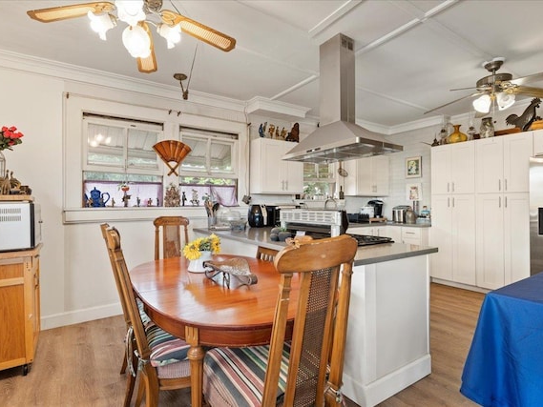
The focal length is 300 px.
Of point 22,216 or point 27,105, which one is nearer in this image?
point 22,216

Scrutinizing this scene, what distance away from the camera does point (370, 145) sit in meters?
2.43

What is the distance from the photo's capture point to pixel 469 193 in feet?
13.8

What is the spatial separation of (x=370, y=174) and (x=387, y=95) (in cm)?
170

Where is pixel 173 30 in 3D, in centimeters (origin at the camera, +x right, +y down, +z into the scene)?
(-53, -93, 160)

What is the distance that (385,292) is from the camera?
1.89 m

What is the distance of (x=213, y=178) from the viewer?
156 inches

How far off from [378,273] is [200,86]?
2.89 metres

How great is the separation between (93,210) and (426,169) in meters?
4.89

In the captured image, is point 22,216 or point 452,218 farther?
point 452,218

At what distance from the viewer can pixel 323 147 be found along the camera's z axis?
2.53 metres

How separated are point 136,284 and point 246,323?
2.77 ft

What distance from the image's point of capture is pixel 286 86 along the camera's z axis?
139 inches

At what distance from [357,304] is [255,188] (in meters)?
2.56

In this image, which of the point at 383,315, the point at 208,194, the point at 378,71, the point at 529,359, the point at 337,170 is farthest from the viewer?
the point at 337,170

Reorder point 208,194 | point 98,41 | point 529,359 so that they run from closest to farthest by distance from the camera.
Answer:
point 529,359 → point 98,41 → point 208,194

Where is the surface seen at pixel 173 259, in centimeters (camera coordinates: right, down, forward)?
(-79, 45, 240)

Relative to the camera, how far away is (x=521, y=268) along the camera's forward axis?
12.2 feet

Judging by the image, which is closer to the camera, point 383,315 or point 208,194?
point 383,315

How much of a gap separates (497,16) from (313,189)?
3153 millimetres

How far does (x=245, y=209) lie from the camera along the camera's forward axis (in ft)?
13.7

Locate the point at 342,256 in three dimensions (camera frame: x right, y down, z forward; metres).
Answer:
(0.22, 0.17, 0.95)

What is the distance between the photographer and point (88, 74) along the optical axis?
3.07 meters
